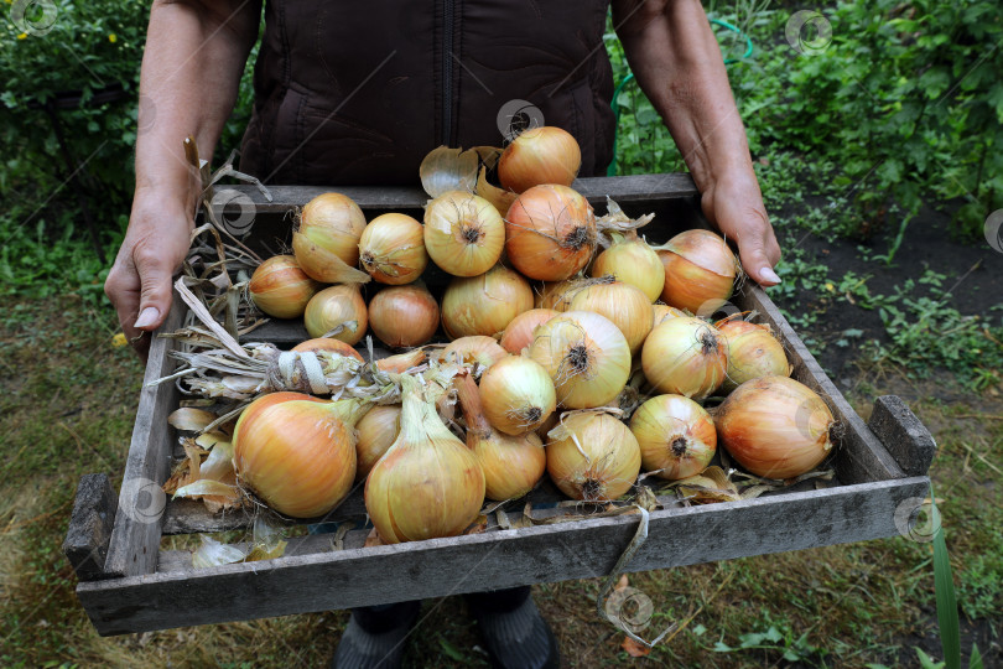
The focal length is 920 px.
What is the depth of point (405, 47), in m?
0.771
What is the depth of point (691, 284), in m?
0.753
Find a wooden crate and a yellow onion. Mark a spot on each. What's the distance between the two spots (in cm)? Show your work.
Wooden crate: at (492, 553), depth ≈ 55.4 cm
Yellow onion: at (424, 477), depth ≈ 54.7 cm
Gap across the image ≈ 6.2 cm
Depth gap = 55.4 − 54.7 = 0.7 cm
Straight-line distance = √(gap across the image² + depth gap²) = √(6.2² + 0.7²) = 6.2 cm
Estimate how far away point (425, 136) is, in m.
0.820
